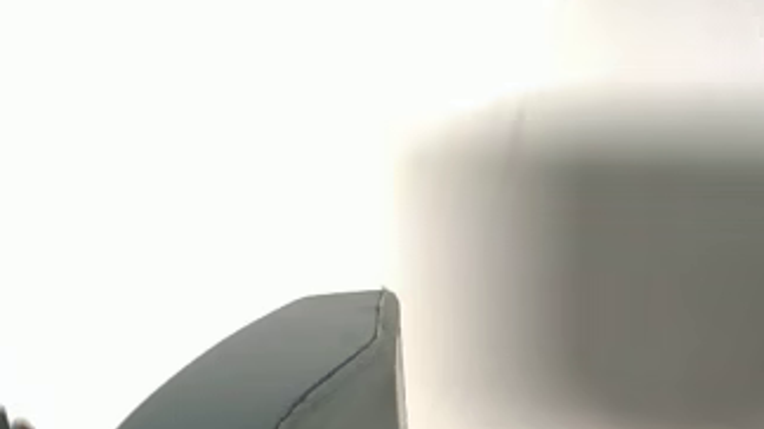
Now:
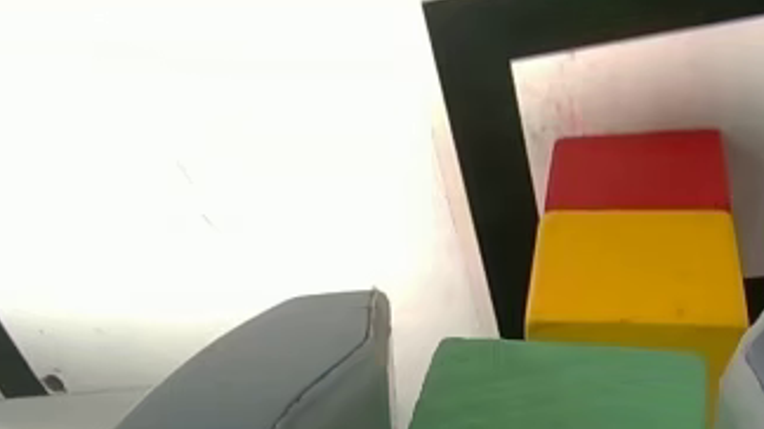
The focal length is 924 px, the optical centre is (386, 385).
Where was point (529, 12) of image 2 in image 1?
out of view
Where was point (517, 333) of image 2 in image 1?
out of view
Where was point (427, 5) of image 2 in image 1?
out of view
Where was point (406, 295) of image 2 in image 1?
out of view
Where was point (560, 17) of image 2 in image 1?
out of view
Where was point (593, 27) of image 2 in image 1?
out of view
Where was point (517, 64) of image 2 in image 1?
out of view
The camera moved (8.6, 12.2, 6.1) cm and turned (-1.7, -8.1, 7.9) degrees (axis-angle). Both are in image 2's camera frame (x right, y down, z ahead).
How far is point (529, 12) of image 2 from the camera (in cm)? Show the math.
Match in image 1: out of view, so can't triangulate
Estimated depth ≈ 21.4 cm
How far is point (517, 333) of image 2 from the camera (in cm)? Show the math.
Match in image 1: out of view, so can't triangulate
Estimated depth ≈ 27.8 cm
